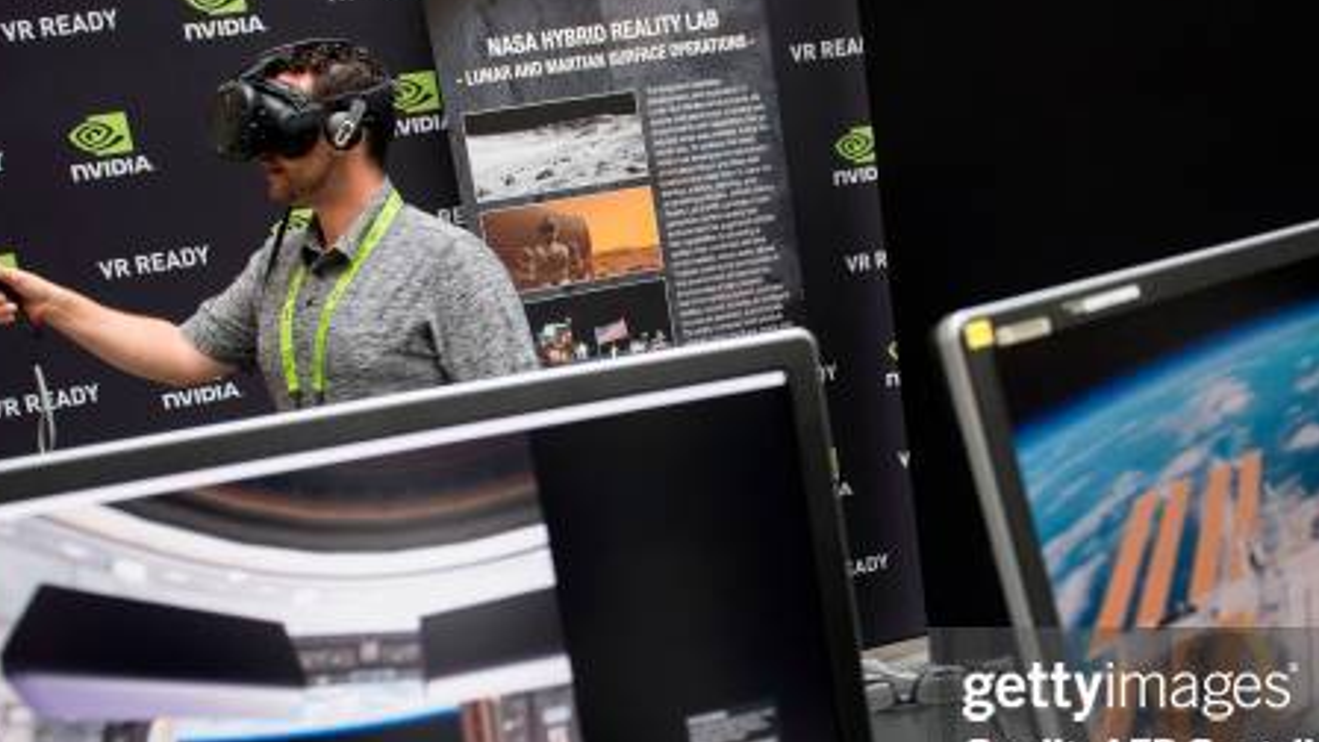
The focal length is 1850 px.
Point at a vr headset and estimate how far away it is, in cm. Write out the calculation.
Position in the image: (292, 110)
Edge pixels: (210, 116), (393, 104)
Size in the image = √((393 - 210)² + (116 - 104)²) = 183 px
Physical size ≈ 23.0 cm
Distance from the camera = focal length · physical size / size in the image = 1850 · 23.0 / 183 = 232.5 cm
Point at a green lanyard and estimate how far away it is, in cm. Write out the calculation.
Position in the image: (325, 310)
Edge pixels: (284, 387), (393, 189)
Size in the image = √((393 - 284)² + (387 - 189)²) = 226 px
Physical size ≈ 28.9 cm
Distance from the camera = focal length · physical size / size in the image = 1850 · 28.9 / 226 = 236.6 cm
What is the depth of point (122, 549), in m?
1.023
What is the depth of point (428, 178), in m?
3.066
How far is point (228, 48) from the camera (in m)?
2.925
